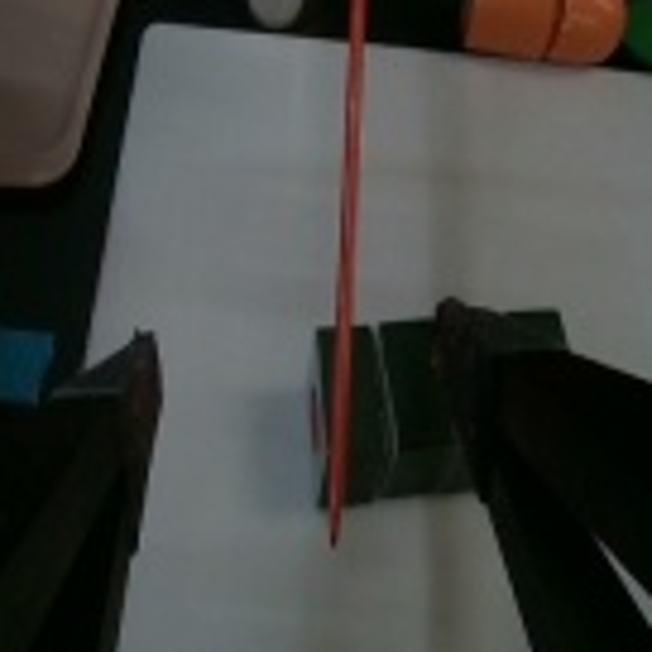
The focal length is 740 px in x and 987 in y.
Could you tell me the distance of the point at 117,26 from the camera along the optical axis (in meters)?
0.429

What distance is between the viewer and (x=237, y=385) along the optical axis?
330 mm

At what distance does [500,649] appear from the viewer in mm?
289

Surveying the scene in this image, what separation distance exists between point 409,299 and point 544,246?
0.074 metres

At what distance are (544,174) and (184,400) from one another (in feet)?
0.681

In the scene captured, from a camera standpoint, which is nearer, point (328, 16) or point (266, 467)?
point (266, 467)

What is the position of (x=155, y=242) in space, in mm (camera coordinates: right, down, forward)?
(-84, -31, 362)

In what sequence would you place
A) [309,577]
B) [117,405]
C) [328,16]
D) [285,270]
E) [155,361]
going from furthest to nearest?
[328,16], [285,270], [309,577], [155,361], [117,405]

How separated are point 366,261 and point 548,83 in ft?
0.483

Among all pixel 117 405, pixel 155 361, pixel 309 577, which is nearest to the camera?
pixel 117 405

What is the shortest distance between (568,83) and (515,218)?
8.7cm

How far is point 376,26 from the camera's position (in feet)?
1.440

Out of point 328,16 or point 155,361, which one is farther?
point 328,16

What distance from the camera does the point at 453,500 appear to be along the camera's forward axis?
0.312 meters

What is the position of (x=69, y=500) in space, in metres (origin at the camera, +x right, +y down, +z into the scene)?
(-0.032, 0.016, 0.093)

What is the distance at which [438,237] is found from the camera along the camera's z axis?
0.371m

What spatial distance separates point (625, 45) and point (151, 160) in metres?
0.284

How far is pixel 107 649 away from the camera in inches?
4.43

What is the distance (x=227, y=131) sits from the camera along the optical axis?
1.294ft

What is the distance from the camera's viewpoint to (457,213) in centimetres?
37.9

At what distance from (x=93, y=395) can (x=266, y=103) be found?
310mm

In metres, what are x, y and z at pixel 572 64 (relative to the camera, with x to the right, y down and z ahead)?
(0.143, -0.114, 0.427)

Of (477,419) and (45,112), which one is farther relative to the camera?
(45,112)
